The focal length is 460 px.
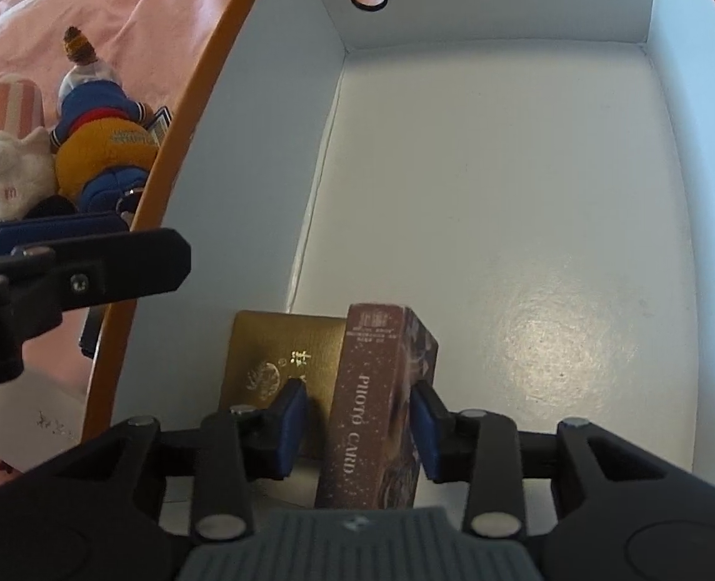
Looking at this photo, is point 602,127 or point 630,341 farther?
point 602,127

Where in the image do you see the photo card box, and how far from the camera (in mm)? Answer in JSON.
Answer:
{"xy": [377, 403], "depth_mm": 135}

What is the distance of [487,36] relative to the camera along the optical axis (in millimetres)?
261

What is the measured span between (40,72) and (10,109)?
102mm

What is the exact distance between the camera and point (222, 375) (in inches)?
7.63

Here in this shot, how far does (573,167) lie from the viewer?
22.3cm

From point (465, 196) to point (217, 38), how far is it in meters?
0.146

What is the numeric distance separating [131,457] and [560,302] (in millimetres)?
191

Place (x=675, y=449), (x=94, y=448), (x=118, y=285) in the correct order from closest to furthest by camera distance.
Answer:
1. (x=94, y=448)
2. (x=118, y=285)
3. (x=675, y=449)

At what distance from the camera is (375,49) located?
11.37 inches

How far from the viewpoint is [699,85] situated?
160 millimetres

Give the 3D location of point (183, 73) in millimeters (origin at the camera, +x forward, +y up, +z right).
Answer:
(286, 151, -122)

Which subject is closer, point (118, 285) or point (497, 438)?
point (497, 438)

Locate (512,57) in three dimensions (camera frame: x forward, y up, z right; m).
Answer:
(0.254, 0.144, 0.096)

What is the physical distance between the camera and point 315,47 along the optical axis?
25.6 centimetres

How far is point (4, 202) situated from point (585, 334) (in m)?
0.316

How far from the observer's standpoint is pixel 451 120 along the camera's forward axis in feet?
0.837

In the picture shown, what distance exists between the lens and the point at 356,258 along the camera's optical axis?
0.814ft
